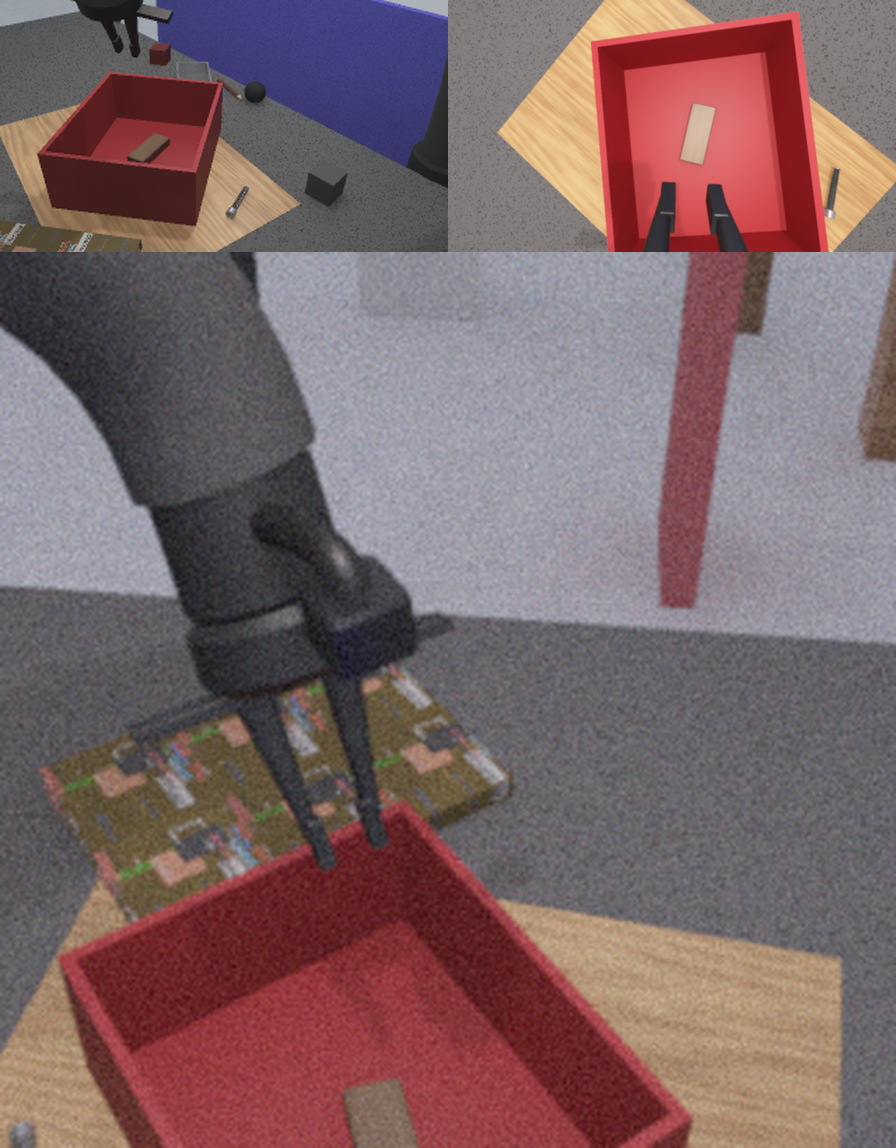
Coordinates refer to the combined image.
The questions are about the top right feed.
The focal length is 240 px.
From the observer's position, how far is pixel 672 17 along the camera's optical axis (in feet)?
0.992

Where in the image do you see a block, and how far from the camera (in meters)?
(698, 133), 0.276 meters

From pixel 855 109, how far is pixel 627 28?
284mm

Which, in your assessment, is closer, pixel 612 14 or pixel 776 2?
pixel 776 2

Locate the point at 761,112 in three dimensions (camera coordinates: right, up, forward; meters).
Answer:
(0.103, 0.016, 0.284)

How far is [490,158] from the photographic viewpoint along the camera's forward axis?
0.322 meters

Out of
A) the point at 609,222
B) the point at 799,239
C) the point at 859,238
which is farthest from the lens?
the point at 859,238

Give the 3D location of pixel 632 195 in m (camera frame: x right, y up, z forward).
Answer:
(-0.046, -0.081, 0.283)

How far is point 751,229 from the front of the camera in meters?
0.280

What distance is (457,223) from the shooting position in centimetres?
32.3

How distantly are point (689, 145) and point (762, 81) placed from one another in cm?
11.4

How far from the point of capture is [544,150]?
313 mm

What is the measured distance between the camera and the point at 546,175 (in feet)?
1.023

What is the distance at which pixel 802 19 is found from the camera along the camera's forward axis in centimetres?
28.6

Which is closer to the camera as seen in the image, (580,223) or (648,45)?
(648,45)

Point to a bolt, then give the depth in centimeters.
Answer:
(832,195), 26.7 centimeters

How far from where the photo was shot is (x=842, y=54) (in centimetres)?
28.0

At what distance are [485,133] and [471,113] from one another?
0.113ft

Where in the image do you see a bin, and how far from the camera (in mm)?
(741,138), 285 mm

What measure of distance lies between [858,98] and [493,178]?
0.458m
